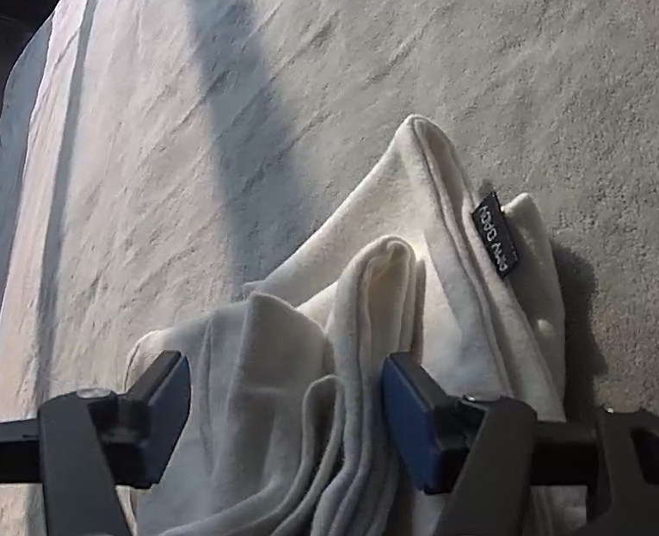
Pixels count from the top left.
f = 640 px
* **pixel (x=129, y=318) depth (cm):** 41.6
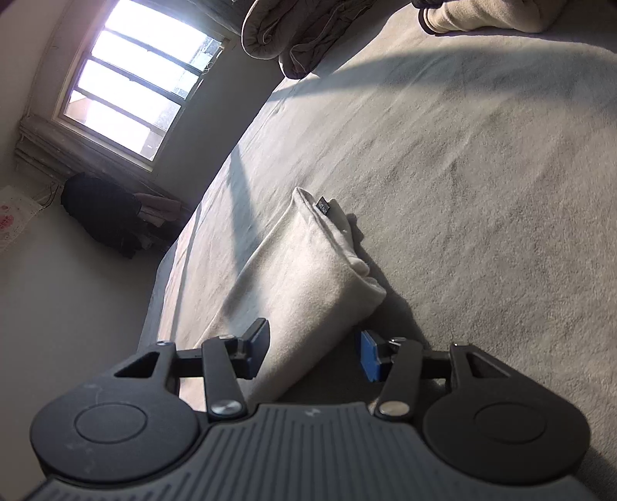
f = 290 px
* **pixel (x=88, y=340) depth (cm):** 150.0
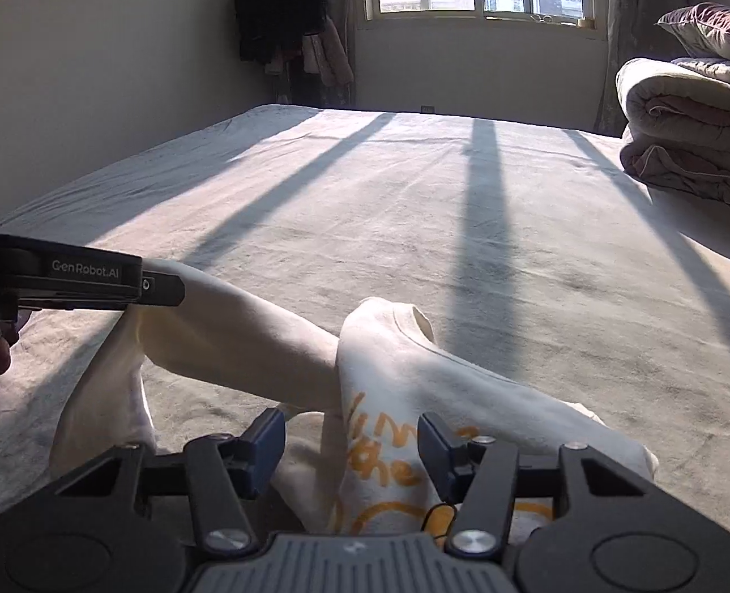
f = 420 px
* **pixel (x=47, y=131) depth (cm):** 131.2
